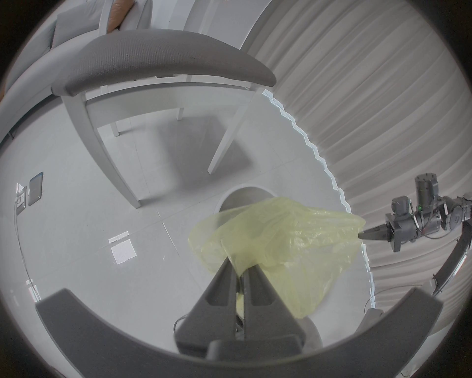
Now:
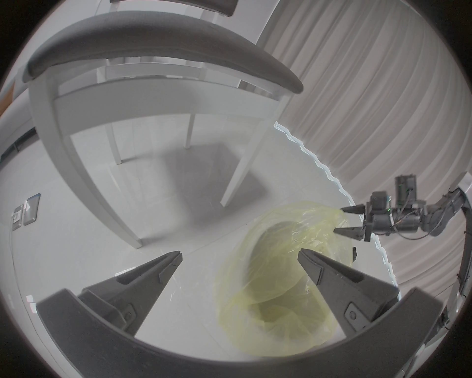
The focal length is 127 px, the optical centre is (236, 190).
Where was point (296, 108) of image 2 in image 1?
[293, 85]
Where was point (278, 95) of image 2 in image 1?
[255, 87]
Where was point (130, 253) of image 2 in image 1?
[131, 213]
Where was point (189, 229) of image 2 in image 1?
[180, 192]
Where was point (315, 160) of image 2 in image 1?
[305, 138]
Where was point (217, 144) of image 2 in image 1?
[209, 116]
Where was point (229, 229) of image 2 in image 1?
[213, 193]
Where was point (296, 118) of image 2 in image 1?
[292, 94]
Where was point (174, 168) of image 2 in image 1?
[167, 139]
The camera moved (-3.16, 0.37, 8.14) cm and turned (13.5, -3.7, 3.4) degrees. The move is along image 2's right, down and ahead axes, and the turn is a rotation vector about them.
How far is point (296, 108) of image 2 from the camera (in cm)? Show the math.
Match in image 1: (293, 85)
Lens distortion: too large to triangulate
Estimated depth: about 122.1 cm
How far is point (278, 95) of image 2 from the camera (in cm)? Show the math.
Match in image 1: (255, 87)
Lens distortion: too large to triangulate
Estimated depth: about 19.9 cm
